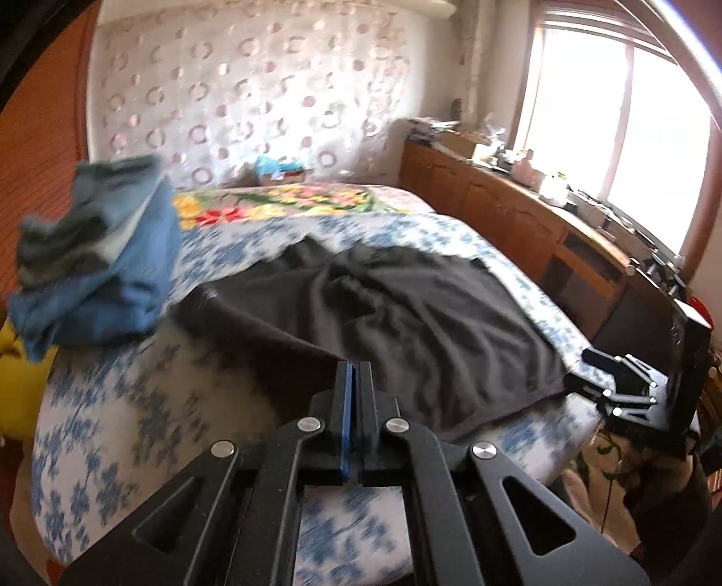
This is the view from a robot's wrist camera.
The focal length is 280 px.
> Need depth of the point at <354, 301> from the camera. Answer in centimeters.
That's 28.0 cm.
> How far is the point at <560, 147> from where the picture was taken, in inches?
Somewhere near 48.0 in.
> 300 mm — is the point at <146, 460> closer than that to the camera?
yes
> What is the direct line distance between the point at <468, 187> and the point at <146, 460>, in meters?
Best guess: 1.815 m.
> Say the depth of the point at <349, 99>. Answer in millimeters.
Looks like 1571 mm.
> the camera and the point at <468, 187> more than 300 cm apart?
no
